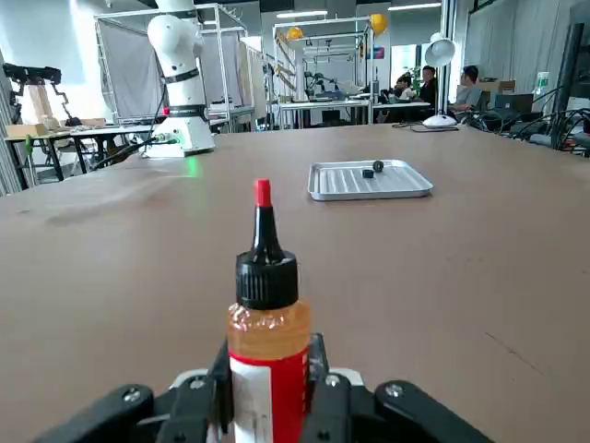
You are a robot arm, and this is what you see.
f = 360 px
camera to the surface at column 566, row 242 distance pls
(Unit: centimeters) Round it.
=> Roughly 37 cm from the viewpoint.
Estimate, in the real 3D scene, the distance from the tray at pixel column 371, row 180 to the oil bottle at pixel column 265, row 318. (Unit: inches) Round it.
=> Around 22 in.
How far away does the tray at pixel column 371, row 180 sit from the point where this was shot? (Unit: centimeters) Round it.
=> The camera is 65 cm from the tray at pixel column 371, row 180.
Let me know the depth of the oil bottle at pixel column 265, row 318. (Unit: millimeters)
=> About 115 mm.
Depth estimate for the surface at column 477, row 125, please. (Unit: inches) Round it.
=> About 54 in.
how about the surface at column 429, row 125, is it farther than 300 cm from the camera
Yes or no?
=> No
